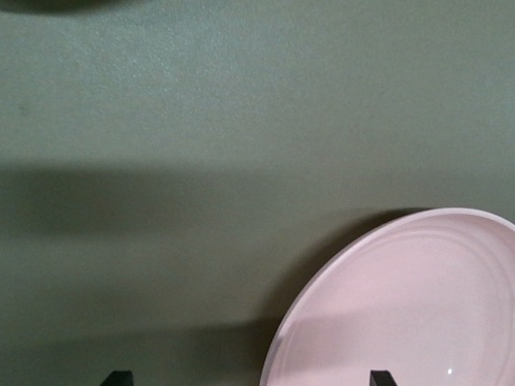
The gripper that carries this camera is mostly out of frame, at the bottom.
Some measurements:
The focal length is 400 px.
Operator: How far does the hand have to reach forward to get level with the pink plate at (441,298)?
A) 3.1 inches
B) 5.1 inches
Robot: A
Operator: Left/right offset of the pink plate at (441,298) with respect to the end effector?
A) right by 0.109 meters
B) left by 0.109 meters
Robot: A
